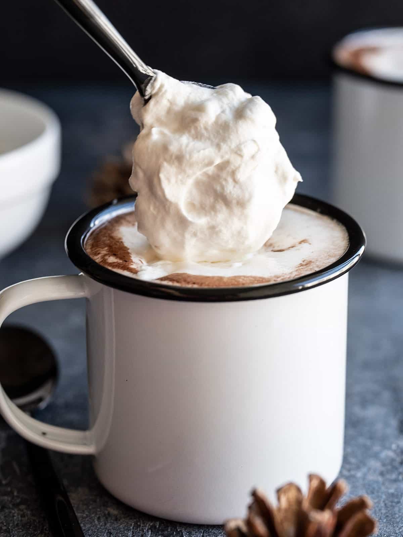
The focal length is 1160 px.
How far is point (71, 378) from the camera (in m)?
0.437
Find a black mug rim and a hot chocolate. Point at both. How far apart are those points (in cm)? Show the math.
Black mug rim: at (211, 292), depth ≈ 31.2 cm
Hot chocolate: at (263, 265), depth ≈ 33.8 cm
Difference in the image plane ≈ 1.7 cm
Depth difference = 33.8 - 31.2 = 2.6 cm
Distance = sqrt(difference in the image plane^2 + depth difference^2) = sqrt(1.7^2 + 2.6^2) = 3.1 cm
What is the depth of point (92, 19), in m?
0.322
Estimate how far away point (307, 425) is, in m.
0.341
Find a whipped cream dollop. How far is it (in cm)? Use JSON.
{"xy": [207, 171], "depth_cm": 33.1}
